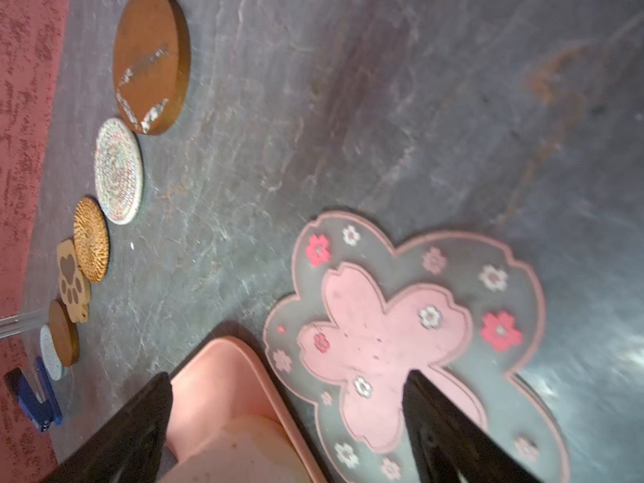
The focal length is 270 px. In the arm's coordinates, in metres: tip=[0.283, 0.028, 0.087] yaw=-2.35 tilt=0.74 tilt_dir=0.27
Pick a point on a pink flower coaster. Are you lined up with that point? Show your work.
Pink flower coaster: pixel (384, 334)
Going straight down, the gripper lands at: (363, 316)
Gap right in the picture ~ 0.011 m
Gap up in the picture ~ -0.007 m
Picture right, in the arm's axes = (cos(yaw), sin(yaw)) = (cos(-2.35), sin(-2.35)) = (-0.703, -0.711)
Picture up, in the arm's axes = (-sin(yaw), cos(yaw)) = (0.711, -0.703)
Move = gap right * picture right + gap up * picture up = 0.011 * (-0.703, -0.711) + (-0.007) * (0.711, -0.703) = (-0.013, -0.003) m
Goal = tip + move = (0.283, 0.028) + (-0.013, -0.003) = (0.270, 0.025) m
Distance to move = sqrt((-0.013)**2 + (-0.003)**2) = 0.013 m
Lined up (within 0.02 m)? 0.013 < 0.02, so yes
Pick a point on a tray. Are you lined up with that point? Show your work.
Tray: pixel (211, 376)
Going straight down, the gripper lands at: (363, 316)
Gap right in the picture ~ -0.131 m
Gap up in the picture ~ -0.083 m
Picture right, in the arm's axes = (cos(yaw), sin(yaw)) = (cos(-2.35), sin(-2.35)) = (-0.703, -0.711)
Picture up, in the arm's axes = (-sin(yaw), cos(yaw)) = (0.711, -0.703)
Move = gap right * picture right + gap up * picture up = -0.131 * (-0.703, -0.711) + (-0.083) * (0.711, -0.703) = (0.033, 0.151) m
Goal = tip + move = (0.283, 0.028) + (0.033, 0.151) = (0.316, 0.179) m
Distance to move = sqrt(0.033**2 + 0.151**2) = 0.155 m
Lined up (within 0.02 m)? 0.155 >= 0.02, so no
